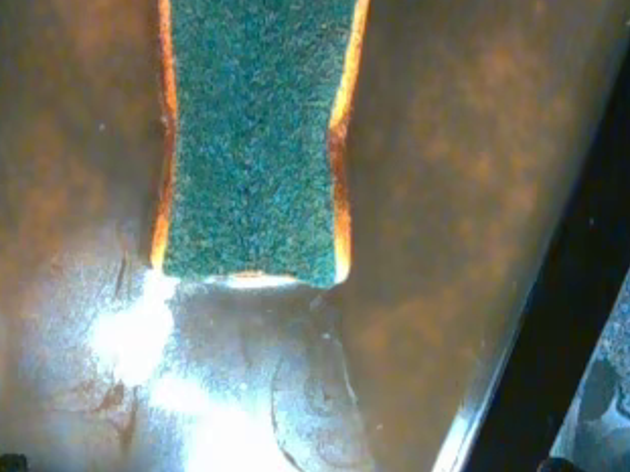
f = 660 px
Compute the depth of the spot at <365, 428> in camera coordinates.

8.5 inches.

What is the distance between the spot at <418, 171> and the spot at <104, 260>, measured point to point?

3.8 inches.

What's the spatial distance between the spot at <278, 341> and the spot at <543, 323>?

3.2 inches.

